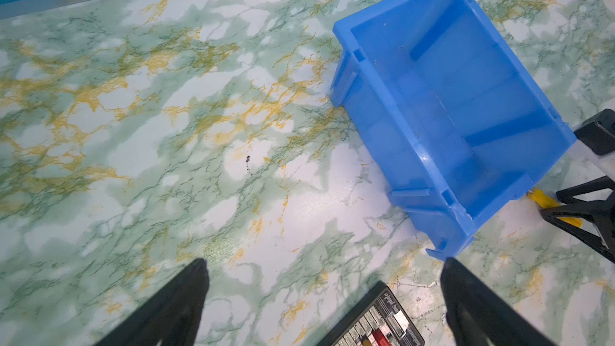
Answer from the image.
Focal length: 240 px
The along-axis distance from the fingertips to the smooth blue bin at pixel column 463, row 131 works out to 23.5 cm.
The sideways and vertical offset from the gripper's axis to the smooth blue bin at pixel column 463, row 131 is 20.4 cm to the right and 5.2 cm down.
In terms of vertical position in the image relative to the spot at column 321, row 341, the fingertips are further up.
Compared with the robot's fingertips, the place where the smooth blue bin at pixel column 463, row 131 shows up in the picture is higher.
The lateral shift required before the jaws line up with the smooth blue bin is 20.4 cm to the right.
